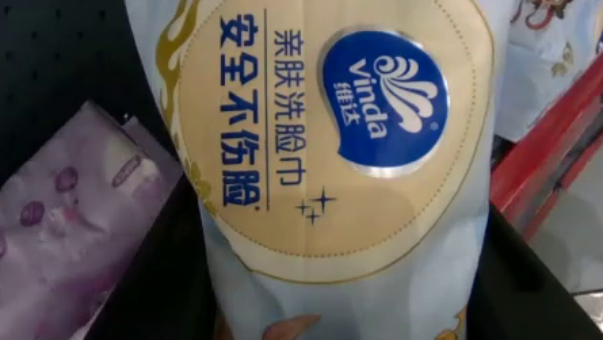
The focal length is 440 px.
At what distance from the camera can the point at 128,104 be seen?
42.1 cm

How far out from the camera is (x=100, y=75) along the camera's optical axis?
39.1 centimetres

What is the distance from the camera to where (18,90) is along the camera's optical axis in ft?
1.143

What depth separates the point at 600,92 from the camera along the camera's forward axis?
37.5 centimetres

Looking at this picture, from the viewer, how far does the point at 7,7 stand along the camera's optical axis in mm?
316

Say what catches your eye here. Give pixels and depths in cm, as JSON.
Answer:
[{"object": "purple packs", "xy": [6, 260], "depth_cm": 27.6}]

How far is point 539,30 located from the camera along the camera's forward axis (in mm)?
286

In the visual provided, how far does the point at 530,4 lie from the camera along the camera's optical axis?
0.295 metres

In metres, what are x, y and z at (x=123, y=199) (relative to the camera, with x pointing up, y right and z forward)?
(-0.020, -0.121, 0.295)

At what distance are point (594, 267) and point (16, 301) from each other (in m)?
1.098

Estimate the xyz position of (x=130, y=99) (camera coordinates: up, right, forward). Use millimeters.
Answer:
(67, -166, 421)

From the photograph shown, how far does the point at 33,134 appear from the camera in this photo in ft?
1.227
